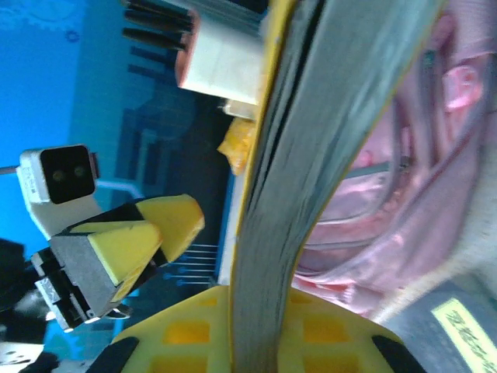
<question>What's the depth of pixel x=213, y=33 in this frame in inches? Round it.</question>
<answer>21 in</answer>
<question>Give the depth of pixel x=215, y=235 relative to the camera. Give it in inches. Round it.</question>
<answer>35 in</answer>
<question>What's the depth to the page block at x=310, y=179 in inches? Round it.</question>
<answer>2 in</answer>
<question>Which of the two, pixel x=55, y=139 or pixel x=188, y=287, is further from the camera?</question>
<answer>pixel x=188, y=287</answer>
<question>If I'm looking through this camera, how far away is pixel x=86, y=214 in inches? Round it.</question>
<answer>10 in</answer>
